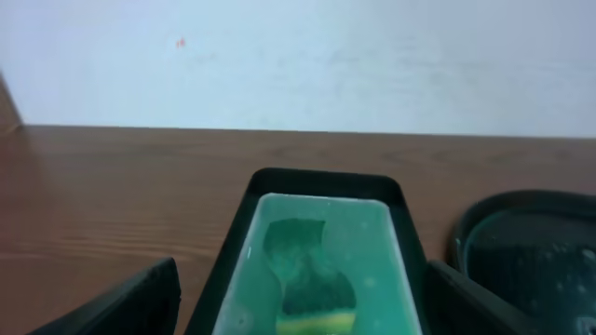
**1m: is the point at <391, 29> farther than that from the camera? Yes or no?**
no

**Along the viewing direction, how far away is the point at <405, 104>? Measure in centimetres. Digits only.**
59.4

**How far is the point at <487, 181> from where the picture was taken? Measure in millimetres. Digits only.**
472

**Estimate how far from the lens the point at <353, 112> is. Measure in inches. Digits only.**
23.6

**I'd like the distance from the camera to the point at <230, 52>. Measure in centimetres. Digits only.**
53.7

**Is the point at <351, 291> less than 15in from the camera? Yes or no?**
yes

